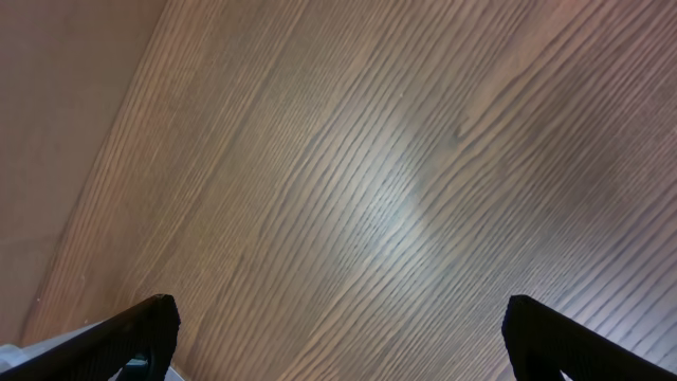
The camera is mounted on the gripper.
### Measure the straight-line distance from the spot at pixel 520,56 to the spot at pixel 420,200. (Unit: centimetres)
15.8 centimetres or so.

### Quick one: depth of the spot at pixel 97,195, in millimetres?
472 millimetres, roughly.

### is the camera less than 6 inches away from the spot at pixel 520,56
No

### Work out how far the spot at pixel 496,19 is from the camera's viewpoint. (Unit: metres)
Roughly 0.309 metres from the viewpoint.

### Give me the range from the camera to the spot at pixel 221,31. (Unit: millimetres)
Its depth is about 395 millimetres.

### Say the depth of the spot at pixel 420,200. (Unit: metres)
The spot at pixel 420,200 sits about 0.340 metres away.

